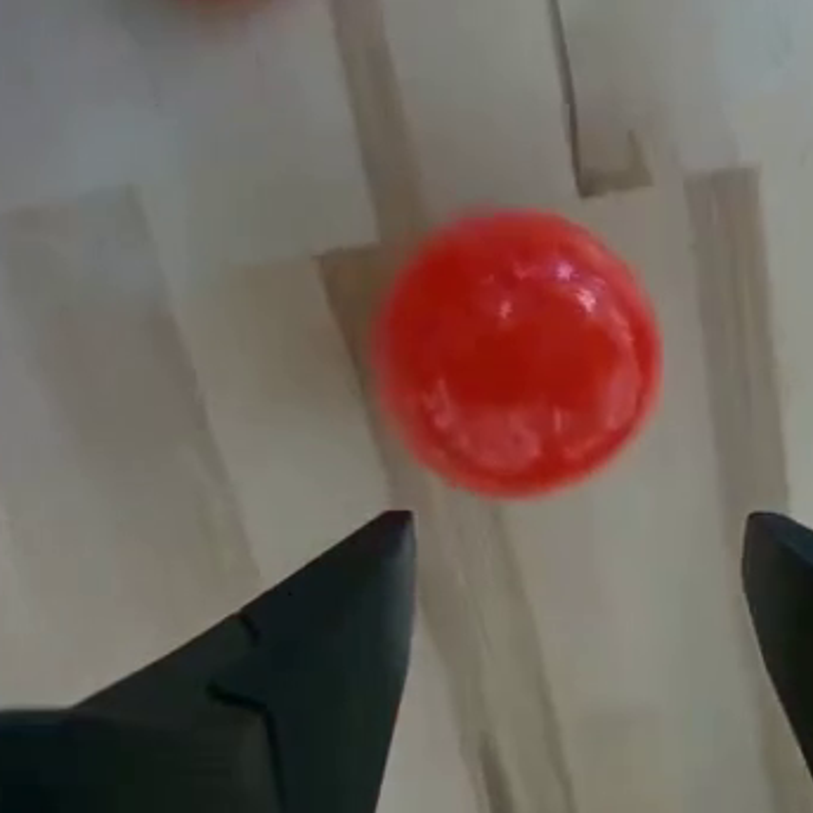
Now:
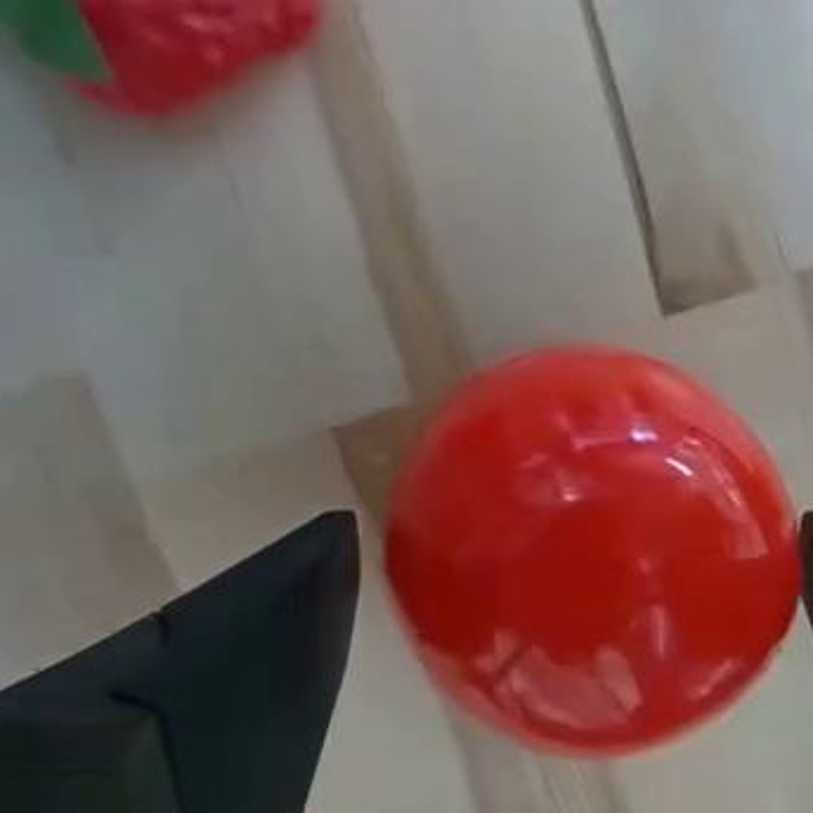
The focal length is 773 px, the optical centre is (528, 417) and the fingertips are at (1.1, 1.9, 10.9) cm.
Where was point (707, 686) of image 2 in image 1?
[582, 451]
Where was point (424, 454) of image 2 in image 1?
[395, 285]
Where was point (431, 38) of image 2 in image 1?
out of view
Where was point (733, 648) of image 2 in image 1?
[595, 427]
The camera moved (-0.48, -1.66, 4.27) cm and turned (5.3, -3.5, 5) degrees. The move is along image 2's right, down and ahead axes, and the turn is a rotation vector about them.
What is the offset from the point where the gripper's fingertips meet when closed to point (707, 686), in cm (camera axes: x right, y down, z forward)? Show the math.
In image 1: (582, 451)
Lens distortion: small
With the camera's turn undone = (582, 451) rotated by (-5.3, 3.5, -5) degrees = (636, 517)
Parallax in y = 517 - 686 = -169 px
Pixels from centre = 517 - 417 = 100 px
Depth = (focal length * move down - pixels from centre * move ahead) / parallax = (773 * (-1.66) - 100 * 4.27) / (-169) = (-1283.18 - 427) / (-169) = -1710.18 / (-169) = 10.1 cm
Right of the camera = (x - centre x) * depth / focal length = (707 - 528) * 10.1 / 773 = 2.3 cm
Down from the camera = (y - centre y) * depth / focal length = (686 - 417) * 10.1 / 773 = 3.5 cm
From the fingertips = (right, down, depth) - fingertips = (2.3, 3.5, 10.1) - (1.1, 1.9, 10.9) = (1.2, 1.6, -0.8) cm
Is that point where the fingertips would close? maybe
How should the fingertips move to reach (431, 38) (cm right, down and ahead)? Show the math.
In image 1: out of view, so can't triangulate
Estimated depth ≈ 11.6 cm
Right of the camera = (x - centre x) * depth / focal length = (431 - 528) * 11.6 / 773 = -1.5 cm
Down from the camera = (y - centre y) * depth / focal length = (38 - 417) * 11.6 / 773 = -5.7 cm
From the fingertips = (right, down, depth) - fingertips = (-1.5, -5.7, 11.6) - (1.1, 1.9, 10.9) = (-2.6, -7.6, 0.7) cm
Is that point where the fingertips would close? no
